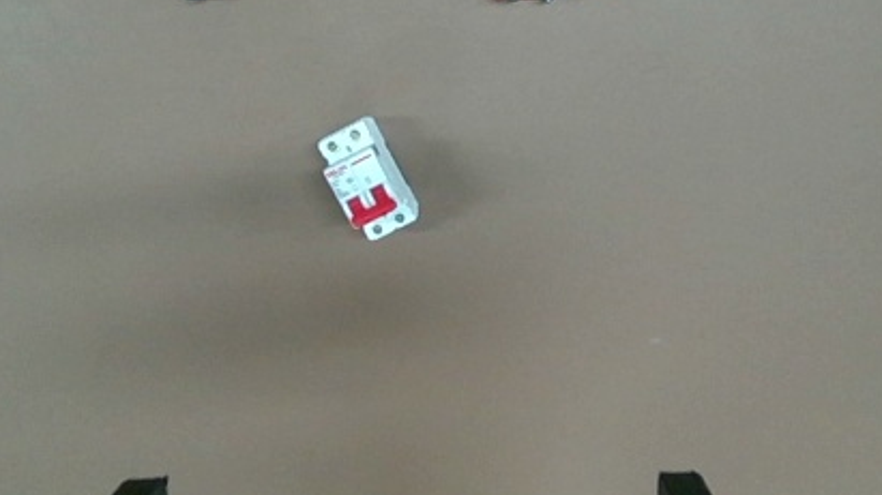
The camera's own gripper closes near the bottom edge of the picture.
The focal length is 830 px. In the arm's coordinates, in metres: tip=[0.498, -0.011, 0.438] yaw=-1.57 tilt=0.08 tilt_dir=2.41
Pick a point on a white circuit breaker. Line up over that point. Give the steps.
White circuit breaker: pixel (374, 196)
Going straight down, the gripper lands at: (479, 162)
Gap right in the picture ≈ -0.067 m
Gap up in the picture ≈ -0.011 m
Picture right, in the arm's axes = (cos(yaw), sin(yaw)) = (cos(-1.57), sin(-1.57)) = (0.001, -1.000)
Picture up, in the arm's axes = (-sin(yaw), cos(yaw)) = (1.000, 0.001)
Move = gap right · picture right + gap up · picture up = -0.067 · (0.001, -1.000) + (-0.011) · (1.000, 0.001) = (-0.011, 0.067) m
New position = tip + move = (0.498, -0.011) + (-0.011, 0.067) = (0.487, 0.056) m
Distance to move = √((-0.011)² + 0.067²) = 0.068 m
Lined up already (within 0.02 m)? 0.068 ≥ 0.02, so no
